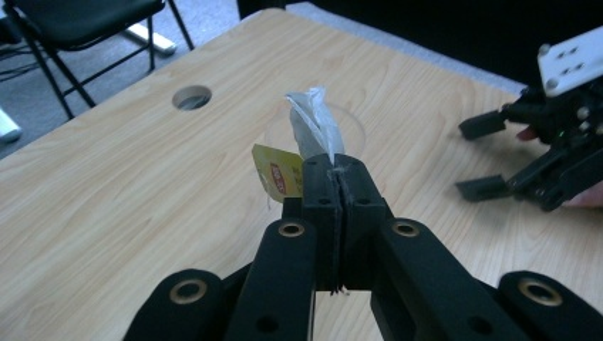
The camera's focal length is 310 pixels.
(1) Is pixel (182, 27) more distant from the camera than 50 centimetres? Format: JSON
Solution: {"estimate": true}
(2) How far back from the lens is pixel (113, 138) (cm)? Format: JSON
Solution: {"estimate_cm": 34.9}
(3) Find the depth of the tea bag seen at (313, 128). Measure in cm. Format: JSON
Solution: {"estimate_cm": 12.7}
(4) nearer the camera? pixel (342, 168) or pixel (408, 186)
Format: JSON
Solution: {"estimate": "pixel (342, 168)"}
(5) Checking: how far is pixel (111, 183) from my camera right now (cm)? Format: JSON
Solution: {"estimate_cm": 31.0}
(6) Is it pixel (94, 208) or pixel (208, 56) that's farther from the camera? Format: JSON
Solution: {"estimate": "pixel (208, 56)"}
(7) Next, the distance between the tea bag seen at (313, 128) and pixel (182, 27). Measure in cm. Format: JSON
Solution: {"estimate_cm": 121.9}
